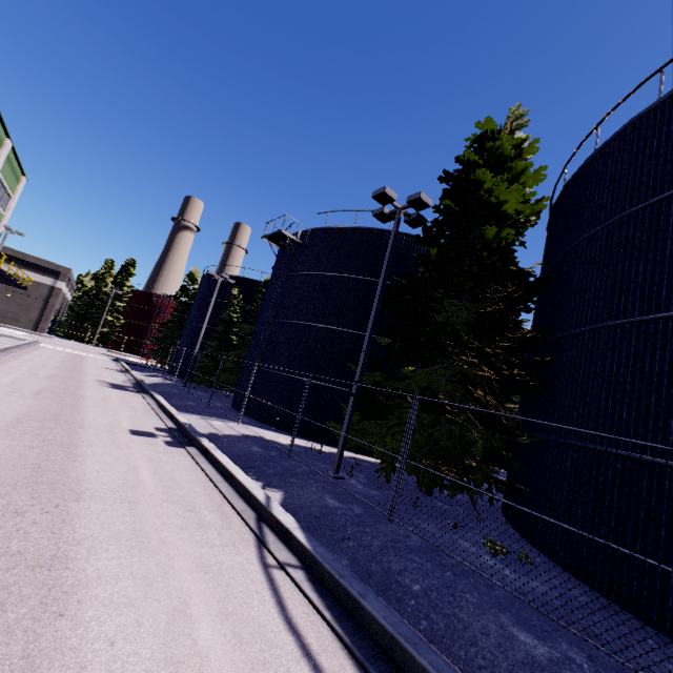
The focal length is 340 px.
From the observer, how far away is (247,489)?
290 inches

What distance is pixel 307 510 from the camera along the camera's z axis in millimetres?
7723

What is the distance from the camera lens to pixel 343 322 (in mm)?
18484

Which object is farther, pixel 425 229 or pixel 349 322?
pixel 349 322

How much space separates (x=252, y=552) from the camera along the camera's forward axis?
5.34 m

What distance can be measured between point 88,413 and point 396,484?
34.0ft

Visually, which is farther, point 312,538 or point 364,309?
point 364,309

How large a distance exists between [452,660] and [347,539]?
2.68 metres

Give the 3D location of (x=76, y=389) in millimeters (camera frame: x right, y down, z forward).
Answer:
(-11662, 2380, 15078)

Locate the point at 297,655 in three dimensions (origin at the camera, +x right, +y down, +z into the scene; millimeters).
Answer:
(-416, 3364, 3547)

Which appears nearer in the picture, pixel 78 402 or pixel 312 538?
pixel 312 538

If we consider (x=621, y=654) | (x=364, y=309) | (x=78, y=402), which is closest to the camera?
(x=621, y=654)

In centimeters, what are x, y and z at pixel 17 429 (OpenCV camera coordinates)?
(-765, 223, 807)

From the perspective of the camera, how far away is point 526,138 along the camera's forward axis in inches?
539

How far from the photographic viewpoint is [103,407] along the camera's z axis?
509 inches

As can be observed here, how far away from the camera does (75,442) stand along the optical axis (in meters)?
8.25

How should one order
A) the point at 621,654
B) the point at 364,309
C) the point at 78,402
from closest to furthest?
the point at 621,654
the point at 78,402
the point at 364,309

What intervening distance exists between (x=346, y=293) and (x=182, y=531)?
14.8 meters

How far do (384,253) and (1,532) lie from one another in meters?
17.7

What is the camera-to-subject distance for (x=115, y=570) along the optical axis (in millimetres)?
4109

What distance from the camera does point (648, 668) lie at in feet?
15.8

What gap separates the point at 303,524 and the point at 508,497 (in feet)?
26.9

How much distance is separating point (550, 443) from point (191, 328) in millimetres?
36306
